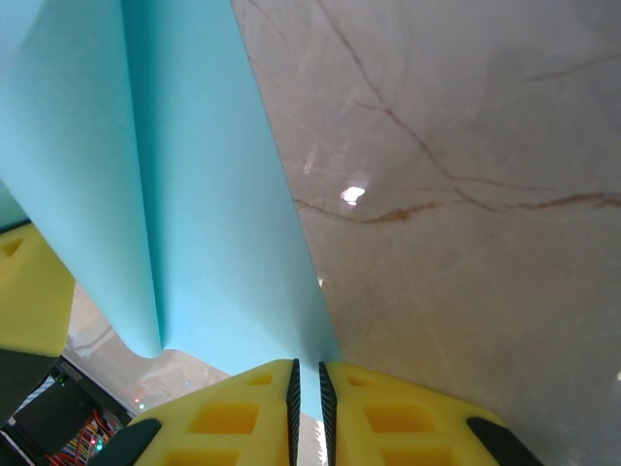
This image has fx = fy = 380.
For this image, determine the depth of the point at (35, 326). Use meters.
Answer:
0.108
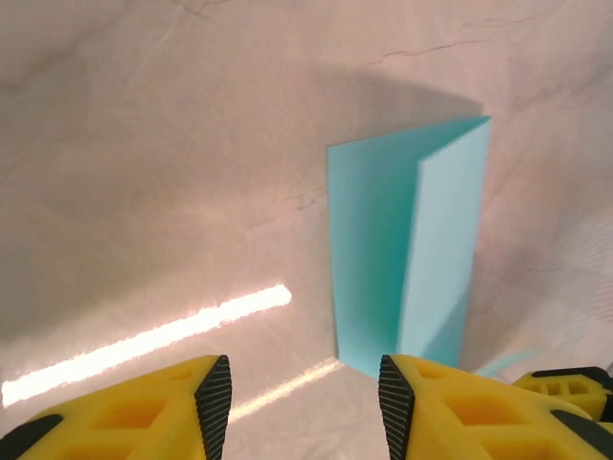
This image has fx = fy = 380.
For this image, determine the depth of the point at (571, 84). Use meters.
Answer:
0.219
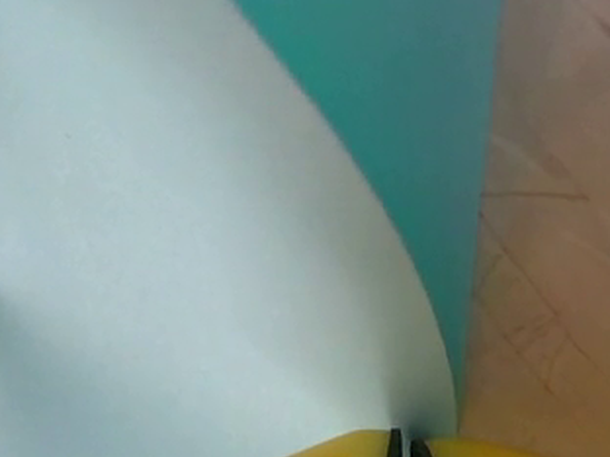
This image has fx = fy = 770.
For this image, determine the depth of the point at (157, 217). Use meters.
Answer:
0.101
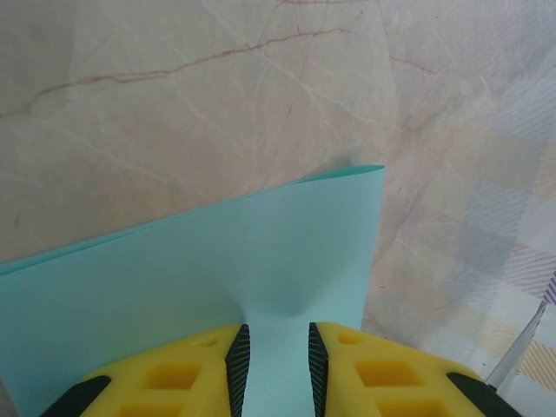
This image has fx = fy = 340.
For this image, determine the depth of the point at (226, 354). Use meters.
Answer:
0.070
